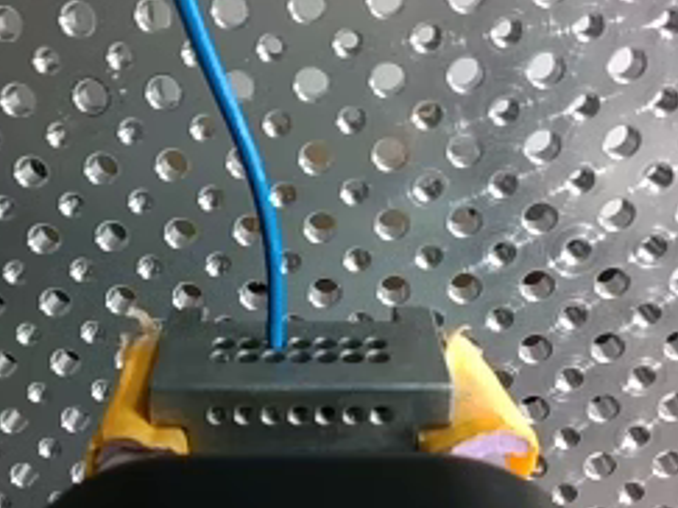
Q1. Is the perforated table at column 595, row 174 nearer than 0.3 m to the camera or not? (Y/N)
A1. Y

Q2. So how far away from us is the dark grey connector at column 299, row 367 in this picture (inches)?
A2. 4.5

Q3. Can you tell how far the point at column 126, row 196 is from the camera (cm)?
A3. 23.3

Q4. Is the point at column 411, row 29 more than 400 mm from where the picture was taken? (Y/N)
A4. N

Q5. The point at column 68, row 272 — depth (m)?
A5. 0.242

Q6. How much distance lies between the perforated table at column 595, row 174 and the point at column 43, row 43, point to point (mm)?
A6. 151

